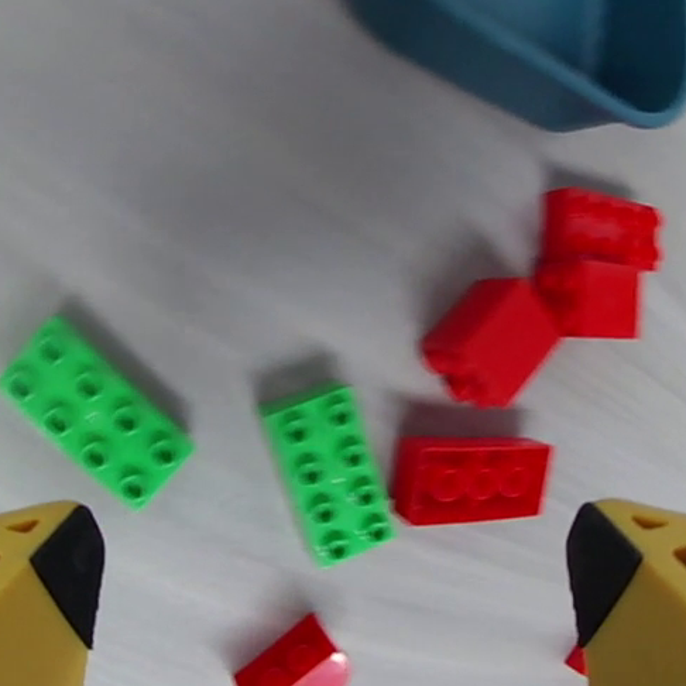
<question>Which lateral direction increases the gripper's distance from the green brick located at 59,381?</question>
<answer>right</answer>
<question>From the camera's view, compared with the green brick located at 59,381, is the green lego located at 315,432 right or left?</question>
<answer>right</answer>
